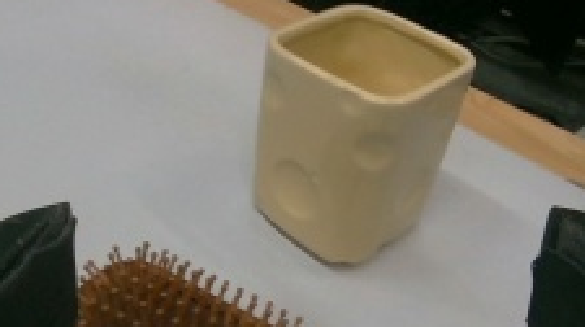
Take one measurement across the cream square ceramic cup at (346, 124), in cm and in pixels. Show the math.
Physical size ~ 13.0 cm
Edge pixels: (303, 244), (387, 14)
Size in the image = sqrt((387 - 303)**2 + (244 - 14)**2) = 245 px
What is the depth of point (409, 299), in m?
0.297
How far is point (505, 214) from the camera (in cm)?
35.4
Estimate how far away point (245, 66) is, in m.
0.467
